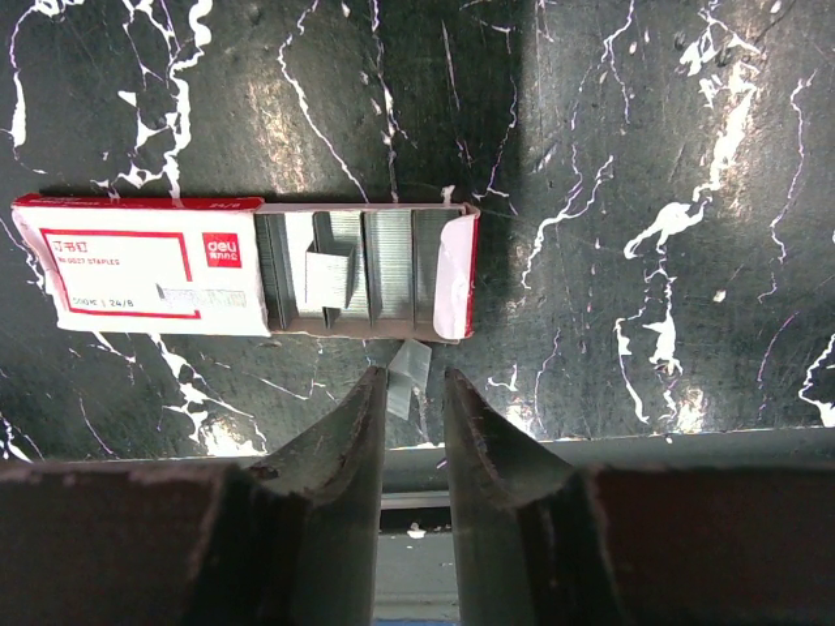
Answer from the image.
In this image, the box near column 196, row 266 sits on the gripper's left.
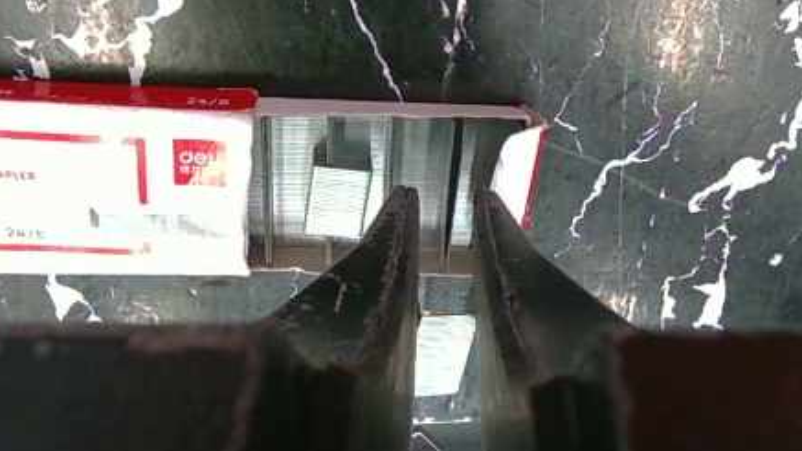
In this image, the red-and-white box near column 33, row 176 sits on the gripper's left.
